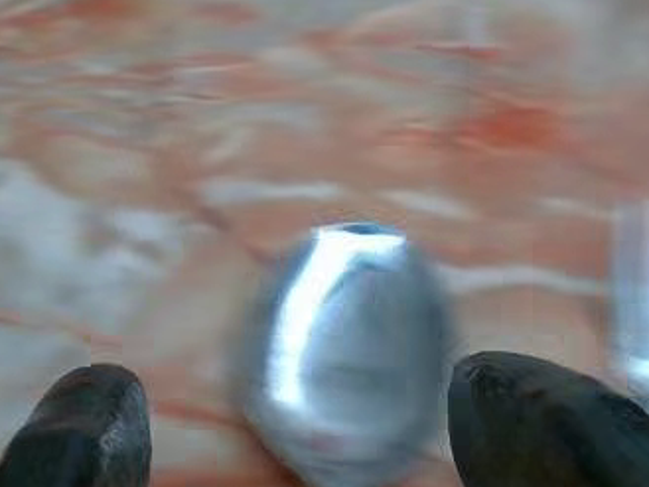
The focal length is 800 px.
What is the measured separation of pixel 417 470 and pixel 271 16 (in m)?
0.213

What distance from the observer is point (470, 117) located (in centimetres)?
25.1

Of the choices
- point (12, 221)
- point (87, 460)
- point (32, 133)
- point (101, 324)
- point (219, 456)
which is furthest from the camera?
point (32, 133)

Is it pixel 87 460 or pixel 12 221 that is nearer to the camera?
pixel 87 460

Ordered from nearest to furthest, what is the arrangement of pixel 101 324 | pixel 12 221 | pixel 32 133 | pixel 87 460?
pixel 87 460, pixel 101 324, pixel 12 221, pixel 32 133

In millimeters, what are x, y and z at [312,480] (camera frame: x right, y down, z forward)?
(-3, 43, 143)

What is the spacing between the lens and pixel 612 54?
0.278 m

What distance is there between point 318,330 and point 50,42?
8.13 inches

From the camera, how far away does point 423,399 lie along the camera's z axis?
0.505 feet

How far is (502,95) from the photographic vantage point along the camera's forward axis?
0.854 ft

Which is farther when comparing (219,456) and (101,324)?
(101,324)

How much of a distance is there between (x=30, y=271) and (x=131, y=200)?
0.122 feet

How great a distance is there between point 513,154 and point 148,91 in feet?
0.399

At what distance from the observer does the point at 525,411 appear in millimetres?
82

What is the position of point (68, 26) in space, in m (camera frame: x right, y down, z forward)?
(-0.104, -0.087, 0.317)

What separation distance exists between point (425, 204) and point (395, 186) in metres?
0.011

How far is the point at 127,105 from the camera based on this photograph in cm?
26.5

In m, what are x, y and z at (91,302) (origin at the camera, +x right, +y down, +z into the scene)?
(-0.058, 0.014, 0.189)

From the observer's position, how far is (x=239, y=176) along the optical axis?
23.0 centimetres

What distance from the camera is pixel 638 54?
27.8 cm

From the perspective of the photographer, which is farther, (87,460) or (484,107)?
(484,107)

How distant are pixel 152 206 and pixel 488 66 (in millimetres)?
123

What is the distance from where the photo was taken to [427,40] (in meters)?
0.293
